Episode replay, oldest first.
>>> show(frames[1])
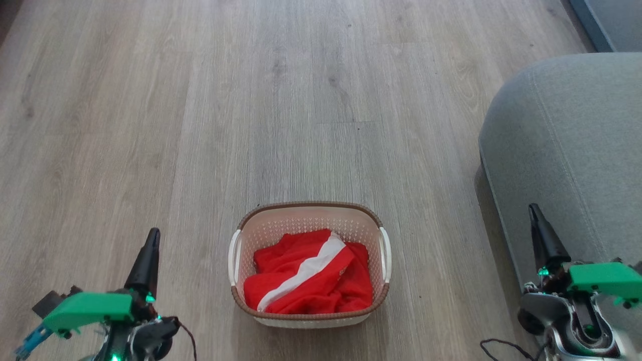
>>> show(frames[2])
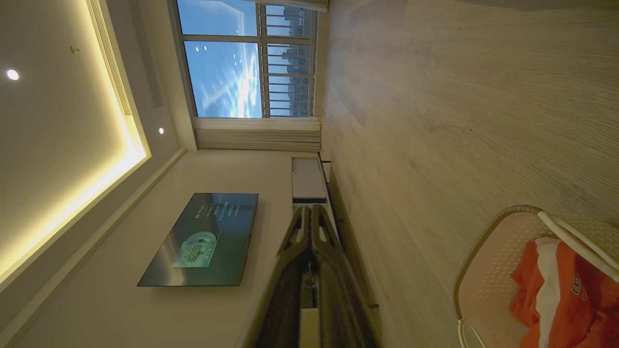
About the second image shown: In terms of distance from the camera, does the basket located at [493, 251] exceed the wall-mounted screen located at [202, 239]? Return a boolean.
False
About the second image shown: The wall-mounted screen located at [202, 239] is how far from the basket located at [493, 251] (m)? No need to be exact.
2.1 m.
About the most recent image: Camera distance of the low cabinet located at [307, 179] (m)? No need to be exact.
2.5 m.
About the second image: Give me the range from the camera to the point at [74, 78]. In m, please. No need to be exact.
2.5 m.
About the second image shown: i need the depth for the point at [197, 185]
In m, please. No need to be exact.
3.1 m.
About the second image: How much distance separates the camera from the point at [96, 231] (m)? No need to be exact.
2.4 m.
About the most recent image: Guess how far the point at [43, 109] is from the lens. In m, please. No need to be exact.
2.2 m.
